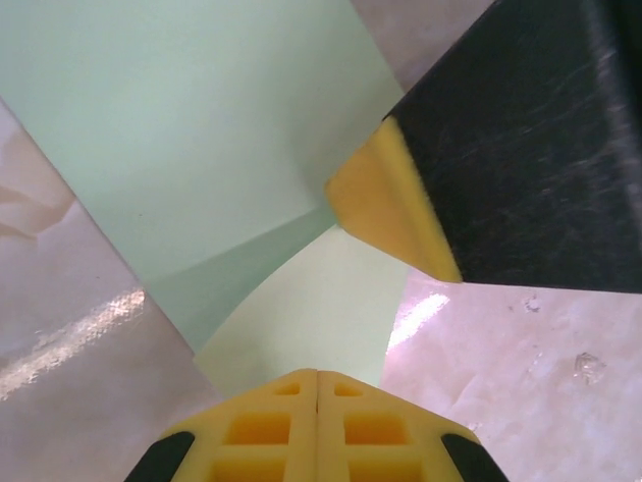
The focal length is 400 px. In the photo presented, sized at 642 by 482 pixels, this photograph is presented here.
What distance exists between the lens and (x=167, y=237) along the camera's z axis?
121 mm

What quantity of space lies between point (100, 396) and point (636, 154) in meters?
0.14

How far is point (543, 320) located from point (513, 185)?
0.13 meters

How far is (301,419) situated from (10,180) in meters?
0.10

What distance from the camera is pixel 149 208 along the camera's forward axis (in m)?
0.12

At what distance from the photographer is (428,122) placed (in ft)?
0.22

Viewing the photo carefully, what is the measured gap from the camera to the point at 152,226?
12.0 cm

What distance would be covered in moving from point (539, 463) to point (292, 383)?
0.14 meters

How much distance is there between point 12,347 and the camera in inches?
4.24

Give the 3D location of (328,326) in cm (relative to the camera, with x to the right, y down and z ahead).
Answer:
(0.3, 2.9, 13.6)

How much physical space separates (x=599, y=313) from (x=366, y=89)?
0.460ft

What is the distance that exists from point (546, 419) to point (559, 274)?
5.20 inches

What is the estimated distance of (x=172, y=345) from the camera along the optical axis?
12.1 centimetres

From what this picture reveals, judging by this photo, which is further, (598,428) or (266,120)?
(598,428)

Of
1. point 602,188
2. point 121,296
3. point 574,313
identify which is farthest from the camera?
point 574,313

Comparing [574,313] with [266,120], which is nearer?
[266,120]

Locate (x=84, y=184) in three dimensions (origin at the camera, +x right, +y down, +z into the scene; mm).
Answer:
(-68, -16, 114)

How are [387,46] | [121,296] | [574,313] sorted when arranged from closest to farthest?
[121,296]
[387,46]
[574,313]

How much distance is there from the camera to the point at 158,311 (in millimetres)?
120

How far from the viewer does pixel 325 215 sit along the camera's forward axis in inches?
5.38

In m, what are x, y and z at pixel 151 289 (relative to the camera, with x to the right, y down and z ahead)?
(-0.051, 0.015, 0.119)

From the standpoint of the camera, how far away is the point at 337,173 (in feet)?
0.41

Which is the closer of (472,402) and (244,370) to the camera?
(244,370)
